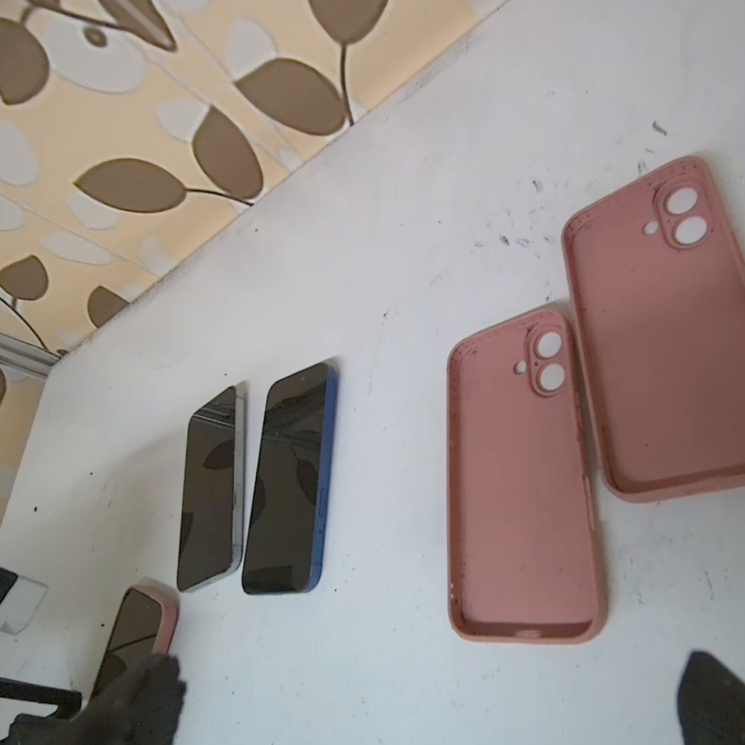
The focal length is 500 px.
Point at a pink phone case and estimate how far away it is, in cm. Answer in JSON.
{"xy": [525, 569], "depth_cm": 23.2}
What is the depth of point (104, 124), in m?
0.504
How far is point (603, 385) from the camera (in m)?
0.238
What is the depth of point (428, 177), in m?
0.381
